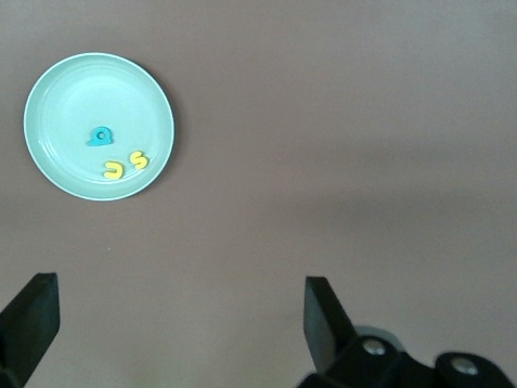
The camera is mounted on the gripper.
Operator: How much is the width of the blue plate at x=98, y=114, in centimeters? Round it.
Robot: ~20cm
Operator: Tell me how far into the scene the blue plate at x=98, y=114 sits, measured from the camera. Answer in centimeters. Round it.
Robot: ~57cm
